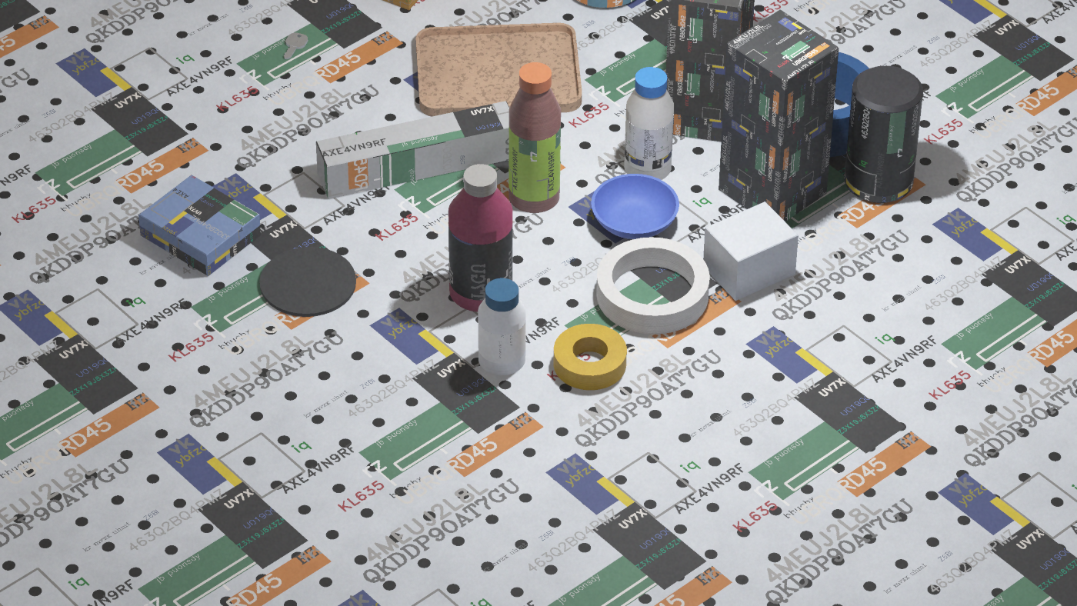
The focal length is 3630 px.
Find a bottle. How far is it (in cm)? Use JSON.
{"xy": [535, 141], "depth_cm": 337.2}
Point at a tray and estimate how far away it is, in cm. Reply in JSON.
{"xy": [493, 64], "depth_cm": 358.3}
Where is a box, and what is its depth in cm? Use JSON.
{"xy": [778, 115], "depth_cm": 332.8}
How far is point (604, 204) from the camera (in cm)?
342.8
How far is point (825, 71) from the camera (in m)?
3.334
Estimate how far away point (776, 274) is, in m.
3.360
